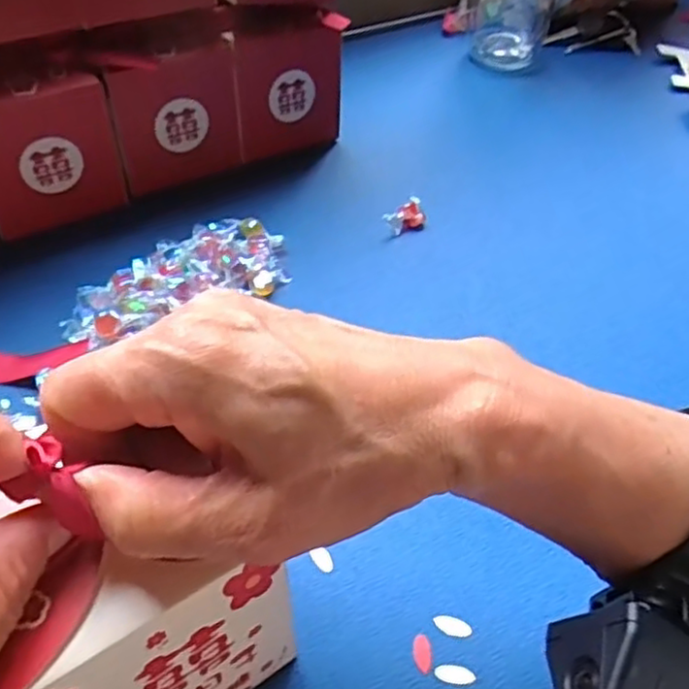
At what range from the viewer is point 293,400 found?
0.16m

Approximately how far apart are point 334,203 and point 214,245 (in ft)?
0.35

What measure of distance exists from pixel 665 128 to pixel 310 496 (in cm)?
50.9

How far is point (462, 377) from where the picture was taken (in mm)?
177

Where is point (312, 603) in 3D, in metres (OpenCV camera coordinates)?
(-0.012, 0.100, 0.261)

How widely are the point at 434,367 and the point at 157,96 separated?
32.2cm

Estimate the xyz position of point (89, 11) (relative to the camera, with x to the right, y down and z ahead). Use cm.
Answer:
(-14.6, -19.1, 38.6)

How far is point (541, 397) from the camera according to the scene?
17.6cm

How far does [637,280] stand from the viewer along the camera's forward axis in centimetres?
39.9

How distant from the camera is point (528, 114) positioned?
57.6 cm

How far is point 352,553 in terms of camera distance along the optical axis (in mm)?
276

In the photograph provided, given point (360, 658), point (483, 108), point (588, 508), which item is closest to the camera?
point (588, 508)

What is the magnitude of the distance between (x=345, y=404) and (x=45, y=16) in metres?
0.33

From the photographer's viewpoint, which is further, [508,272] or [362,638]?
[508,272]

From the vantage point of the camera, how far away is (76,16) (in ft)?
1.26

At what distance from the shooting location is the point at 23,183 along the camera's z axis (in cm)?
40.6

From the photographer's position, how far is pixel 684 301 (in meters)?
0.39

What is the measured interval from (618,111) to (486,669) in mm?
496

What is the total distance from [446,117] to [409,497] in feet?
1.50

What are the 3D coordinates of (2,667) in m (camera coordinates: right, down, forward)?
(-0.082, 0.077, 0.161)

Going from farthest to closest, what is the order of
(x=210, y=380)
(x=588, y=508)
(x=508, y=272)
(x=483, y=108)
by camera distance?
(x=483, y=108), (x=508, y=272), (x=588, y=508), (x=210, y=380)

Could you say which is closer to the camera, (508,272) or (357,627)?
(357,627)

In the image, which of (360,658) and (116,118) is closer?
(360,658)
